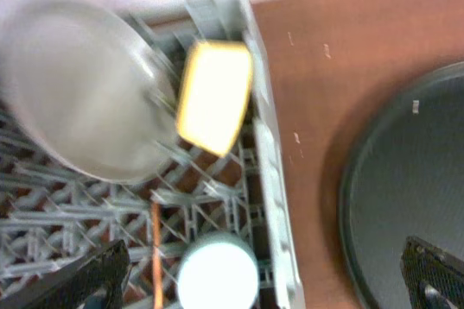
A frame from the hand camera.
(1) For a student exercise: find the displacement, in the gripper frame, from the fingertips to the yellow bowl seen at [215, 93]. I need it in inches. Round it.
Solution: 2 in left, 0 in up and 7 in forward in the hand's frame.
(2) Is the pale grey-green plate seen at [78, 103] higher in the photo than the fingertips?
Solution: Yes.
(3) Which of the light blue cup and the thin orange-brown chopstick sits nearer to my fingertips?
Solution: It's the light blue cup that's closer.
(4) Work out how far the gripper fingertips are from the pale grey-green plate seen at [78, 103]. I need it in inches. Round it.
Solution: Distance is 11 in.
